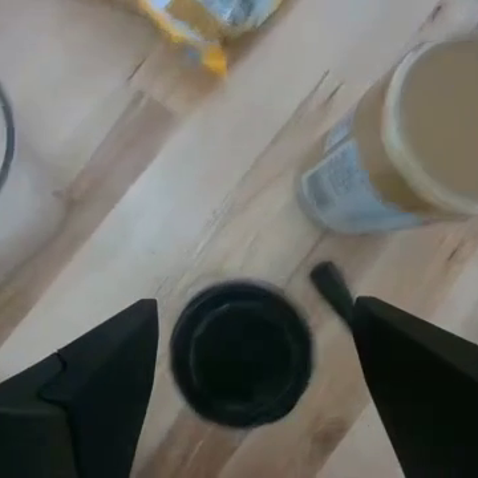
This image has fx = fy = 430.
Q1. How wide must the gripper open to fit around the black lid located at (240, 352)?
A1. ~4.3 cm

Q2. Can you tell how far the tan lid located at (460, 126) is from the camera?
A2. ~13.2 cm

